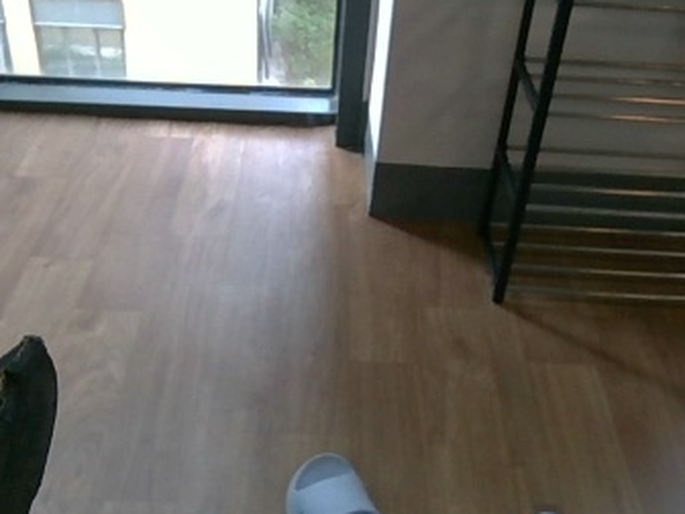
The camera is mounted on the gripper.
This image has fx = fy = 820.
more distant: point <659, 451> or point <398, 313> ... point <398, 313>
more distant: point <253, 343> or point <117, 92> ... point <117, 92>
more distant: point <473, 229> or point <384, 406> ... point <473, 229>
